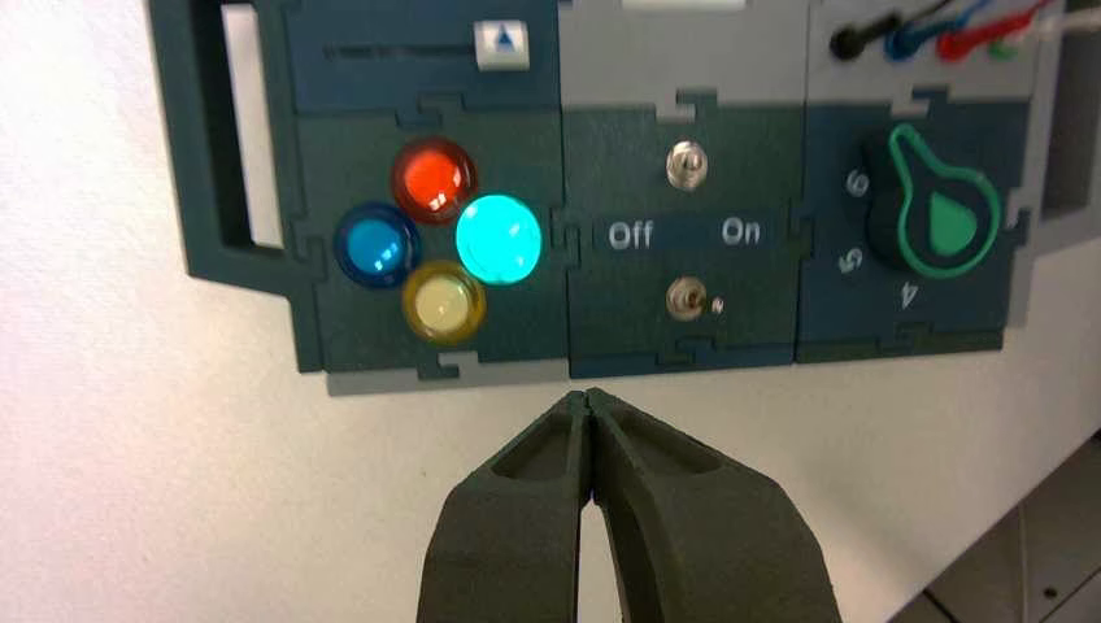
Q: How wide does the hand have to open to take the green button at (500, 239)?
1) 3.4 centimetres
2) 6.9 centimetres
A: 1)
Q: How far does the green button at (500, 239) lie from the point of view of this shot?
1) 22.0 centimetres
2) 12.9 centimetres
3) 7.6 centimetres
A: 1)
